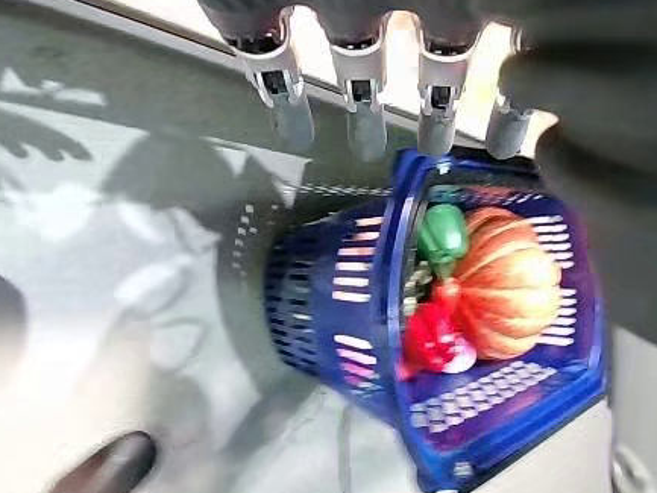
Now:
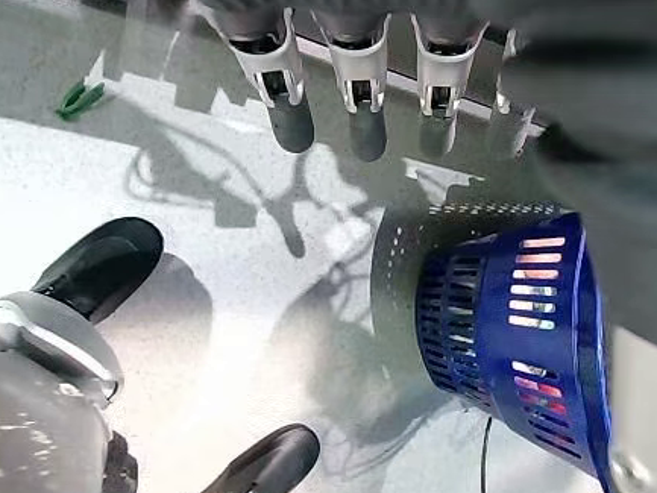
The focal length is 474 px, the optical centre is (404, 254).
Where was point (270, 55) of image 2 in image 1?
on the gripper
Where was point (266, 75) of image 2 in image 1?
on the gripper
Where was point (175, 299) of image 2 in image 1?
out of view
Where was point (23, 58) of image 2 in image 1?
out of view
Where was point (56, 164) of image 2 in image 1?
out of view
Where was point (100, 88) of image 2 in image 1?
out of view
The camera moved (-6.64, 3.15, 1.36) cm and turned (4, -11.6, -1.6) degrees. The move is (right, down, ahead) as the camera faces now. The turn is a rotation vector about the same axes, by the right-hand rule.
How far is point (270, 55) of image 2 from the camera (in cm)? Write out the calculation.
Same point in image 1: it moves with the camera, so can't triangulate
Estimated depth ≈ 12.9 cm
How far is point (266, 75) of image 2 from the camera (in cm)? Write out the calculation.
Same point in image 1: it moves with the camera, so can't triangulate
Estimated depth ≈ 13.8 cm
